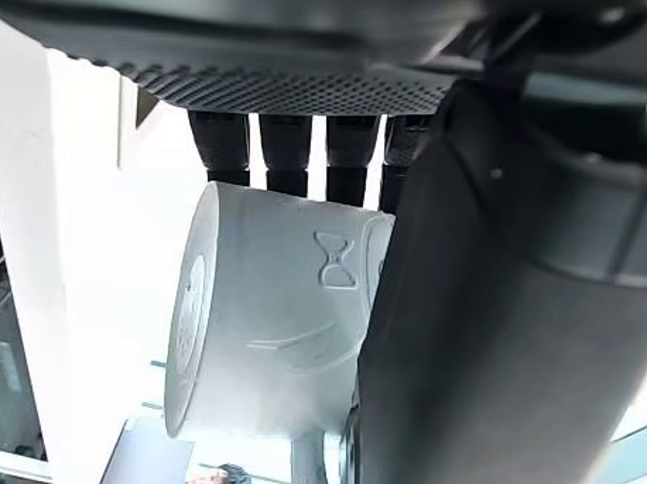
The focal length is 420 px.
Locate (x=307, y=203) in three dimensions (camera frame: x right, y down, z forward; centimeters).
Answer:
(-0.5, -1.2, 12.7)

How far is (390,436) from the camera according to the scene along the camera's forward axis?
0.216 ft

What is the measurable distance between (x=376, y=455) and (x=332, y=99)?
2.65 inches

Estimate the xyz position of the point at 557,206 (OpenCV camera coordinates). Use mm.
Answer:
(24, -4, 43)

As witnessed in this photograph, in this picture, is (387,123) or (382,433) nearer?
(382,433)

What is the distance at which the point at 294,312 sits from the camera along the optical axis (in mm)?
108

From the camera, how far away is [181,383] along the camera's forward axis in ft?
0.389

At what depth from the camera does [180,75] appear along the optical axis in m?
0.075

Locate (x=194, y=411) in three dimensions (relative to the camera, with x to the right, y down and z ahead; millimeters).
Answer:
(-33, 43, 109)

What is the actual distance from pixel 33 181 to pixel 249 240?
0.631ft

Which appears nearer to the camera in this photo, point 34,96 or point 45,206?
point 34,96

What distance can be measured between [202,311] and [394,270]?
0.063 metres

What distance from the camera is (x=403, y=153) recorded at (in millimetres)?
131

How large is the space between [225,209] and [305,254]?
2.6 centimetres

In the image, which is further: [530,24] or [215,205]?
[215,205]

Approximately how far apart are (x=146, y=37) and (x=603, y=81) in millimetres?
56

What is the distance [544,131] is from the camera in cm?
4.4

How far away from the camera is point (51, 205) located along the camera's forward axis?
249 millimetres

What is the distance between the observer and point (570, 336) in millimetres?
48

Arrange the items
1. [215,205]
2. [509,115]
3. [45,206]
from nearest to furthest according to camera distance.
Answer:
[509,115], [215,205], [45,206]

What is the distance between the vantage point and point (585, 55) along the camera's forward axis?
4.6 cm

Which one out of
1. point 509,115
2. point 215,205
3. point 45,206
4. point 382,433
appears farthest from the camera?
point 45,206

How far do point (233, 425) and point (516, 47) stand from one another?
0.102m
